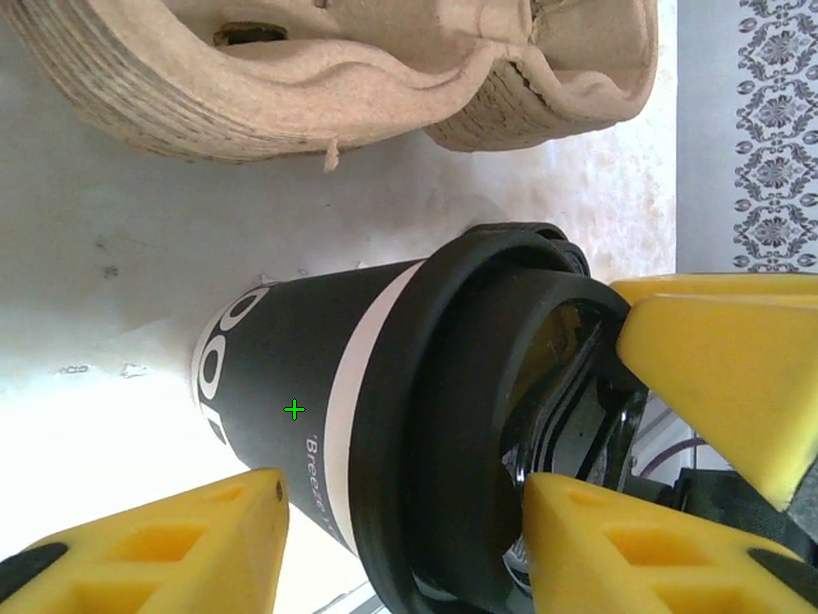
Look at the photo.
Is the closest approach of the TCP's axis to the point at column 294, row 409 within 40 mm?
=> Yes
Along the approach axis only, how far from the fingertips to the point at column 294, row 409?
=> 17 mm
